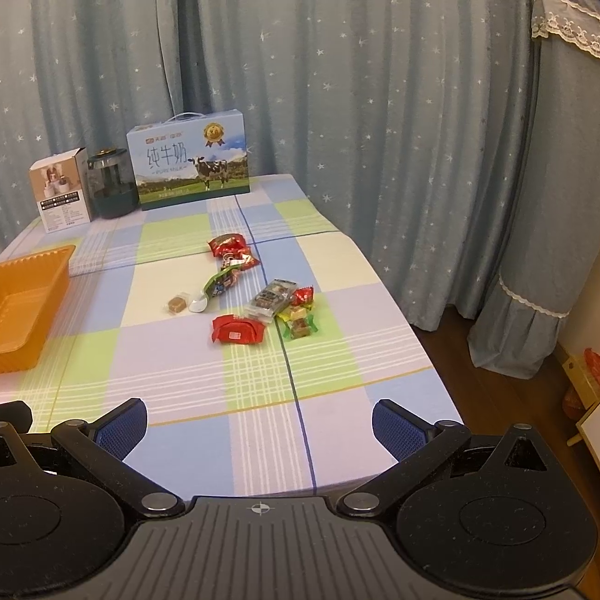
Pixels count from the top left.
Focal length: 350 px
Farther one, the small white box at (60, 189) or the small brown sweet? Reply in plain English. Of the small white box at (60, 189) and the small brown sweet, the one farther from the camera is the small white box.
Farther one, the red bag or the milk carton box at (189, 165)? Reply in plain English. Of the red bag and the milk carton box at (189, 165), the one farther from the camera is the milk carton box.
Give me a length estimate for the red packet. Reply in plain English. Measured along its longest side, the red packet is about 0.066 m.
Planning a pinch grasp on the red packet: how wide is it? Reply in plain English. The real-world width of the red packet is close to 0.034 m.
